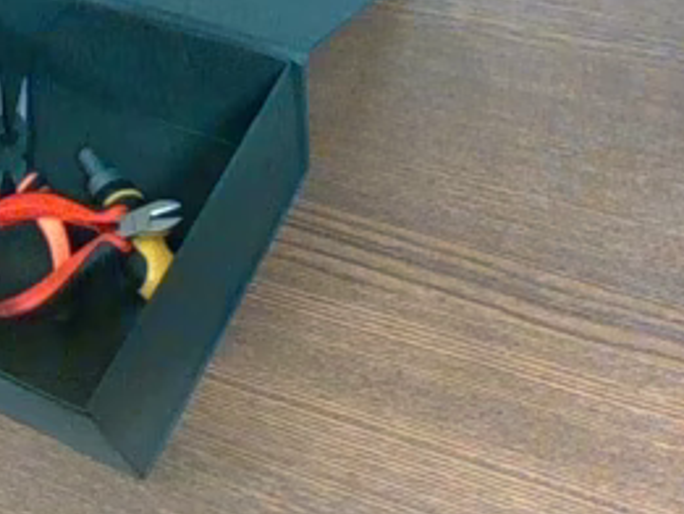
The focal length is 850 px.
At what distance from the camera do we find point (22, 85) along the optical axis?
465mm

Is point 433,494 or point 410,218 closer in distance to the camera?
point 433,494

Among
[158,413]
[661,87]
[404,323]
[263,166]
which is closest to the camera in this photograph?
[158,413]

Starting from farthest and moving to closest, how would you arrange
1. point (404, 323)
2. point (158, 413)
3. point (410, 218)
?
point (410, 218), point (404, 323), point (158, 413)

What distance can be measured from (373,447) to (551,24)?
0.27 m

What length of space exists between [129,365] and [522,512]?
0.17 metres

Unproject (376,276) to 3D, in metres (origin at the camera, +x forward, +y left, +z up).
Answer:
(0.415, -0.015, -0.009)

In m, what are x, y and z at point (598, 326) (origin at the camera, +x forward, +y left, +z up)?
(0.401, -0.116, -0.032)

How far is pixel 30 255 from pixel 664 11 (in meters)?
0.37

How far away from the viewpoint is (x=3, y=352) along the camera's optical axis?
39.0 cm

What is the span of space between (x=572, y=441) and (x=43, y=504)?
0.23 meters

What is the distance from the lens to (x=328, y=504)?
0.36 m

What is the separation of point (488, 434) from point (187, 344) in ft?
0.45

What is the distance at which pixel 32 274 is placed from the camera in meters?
0.41

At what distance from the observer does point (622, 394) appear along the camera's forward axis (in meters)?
0.39

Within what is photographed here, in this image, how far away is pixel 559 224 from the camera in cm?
42.9

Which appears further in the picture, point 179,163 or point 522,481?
point 179,163

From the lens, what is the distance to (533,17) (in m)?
0.50

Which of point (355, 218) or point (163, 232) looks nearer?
point (163, 232)

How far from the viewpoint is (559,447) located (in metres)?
0.37

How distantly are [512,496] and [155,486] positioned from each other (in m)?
0.15

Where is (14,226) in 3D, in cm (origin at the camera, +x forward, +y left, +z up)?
(42.5, 17.0, 1.6)

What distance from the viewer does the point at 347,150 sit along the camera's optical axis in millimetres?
452
